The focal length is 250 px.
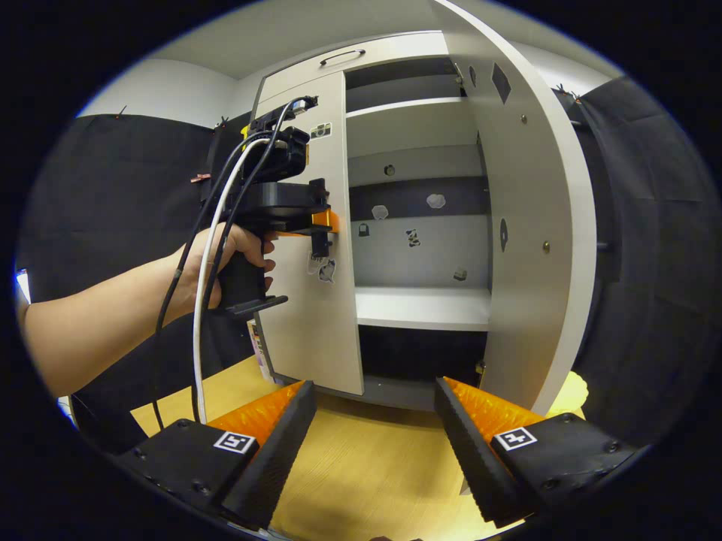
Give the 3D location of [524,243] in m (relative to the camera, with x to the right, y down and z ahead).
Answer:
(0.135, -0.026, 0.166)

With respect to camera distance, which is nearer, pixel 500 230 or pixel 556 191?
pixel 556 191

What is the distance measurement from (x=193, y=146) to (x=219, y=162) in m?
0.210

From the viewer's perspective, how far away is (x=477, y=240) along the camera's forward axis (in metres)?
0.544

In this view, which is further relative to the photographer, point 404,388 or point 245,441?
point 404,388

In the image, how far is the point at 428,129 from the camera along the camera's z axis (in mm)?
459

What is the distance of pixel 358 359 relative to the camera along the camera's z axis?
0.418 meters

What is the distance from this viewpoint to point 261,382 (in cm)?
66.6

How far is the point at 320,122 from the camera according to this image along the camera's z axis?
352 mm

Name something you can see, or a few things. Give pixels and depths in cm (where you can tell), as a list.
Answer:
- matching white panel door (537,226): 13.2 cm
- pale wooden table (356,466)
- tall white double-door shoe cabinet (417,68)

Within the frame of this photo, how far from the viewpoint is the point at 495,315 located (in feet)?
0.972

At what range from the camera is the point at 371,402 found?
0.441m

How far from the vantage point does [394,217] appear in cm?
62.4

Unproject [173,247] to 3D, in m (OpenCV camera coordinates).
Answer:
(-0.829, -0.120, 0.819)

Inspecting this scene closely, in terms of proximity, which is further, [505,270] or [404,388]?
[404,388]

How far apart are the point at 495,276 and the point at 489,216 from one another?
297 mm

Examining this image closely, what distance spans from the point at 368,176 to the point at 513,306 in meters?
0.570

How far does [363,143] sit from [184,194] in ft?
2.975
